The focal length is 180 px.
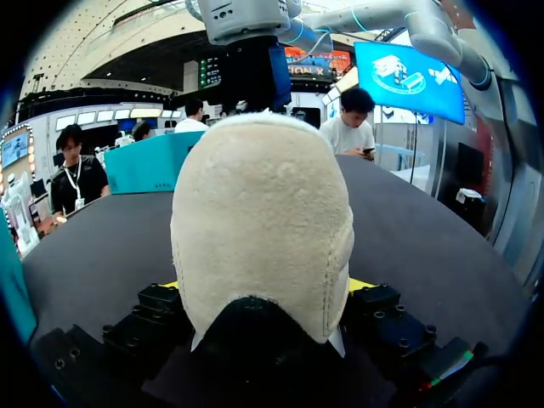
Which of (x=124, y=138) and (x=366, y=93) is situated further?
(x=124, y=138)

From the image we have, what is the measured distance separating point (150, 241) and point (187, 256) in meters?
0.189

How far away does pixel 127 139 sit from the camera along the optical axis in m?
4.168

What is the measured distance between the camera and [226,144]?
57mm

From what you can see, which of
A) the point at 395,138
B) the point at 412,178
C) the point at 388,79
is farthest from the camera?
the point at 395,138

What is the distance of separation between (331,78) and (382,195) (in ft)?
22.767

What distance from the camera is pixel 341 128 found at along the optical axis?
114.6 cm

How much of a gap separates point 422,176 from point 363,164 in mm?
1426

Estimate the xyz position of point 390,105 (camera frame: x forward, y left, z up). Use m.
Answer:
(1.089, -1.022, 0.869)

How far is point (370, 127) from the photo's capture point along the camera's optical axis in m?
1.185

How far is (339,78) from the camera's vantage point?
16.237 ft

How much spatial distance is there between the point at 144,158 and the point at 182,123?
138.4cm

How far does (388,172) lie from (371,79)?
1.193 meters

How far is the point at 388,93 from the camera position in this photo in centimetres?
104.1

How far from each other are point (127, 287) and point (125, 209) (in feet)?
0.850

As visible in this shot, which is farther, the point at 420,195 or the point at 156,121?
the point at 156,121

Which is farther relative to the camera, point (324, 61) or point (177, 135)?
point (324, 61)

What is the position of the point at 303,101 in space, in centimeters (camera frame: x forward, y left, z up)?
(634.3, -133.7, 435.0)

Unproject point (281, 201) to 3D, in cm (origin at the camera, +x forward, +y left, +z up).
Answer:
(5.7, -0.4, 0.2)

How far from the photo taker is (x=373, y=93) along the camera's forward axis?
43.81 inches

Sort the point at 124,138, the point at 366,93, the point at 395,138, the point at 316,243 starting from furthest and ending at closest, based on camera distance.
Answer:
the point at 124,138
the point at 395,138
the point at 366,93
the point at 316,243

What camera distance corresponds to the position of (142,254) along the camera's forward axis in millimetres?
173

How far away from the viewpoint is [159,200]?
342 mm
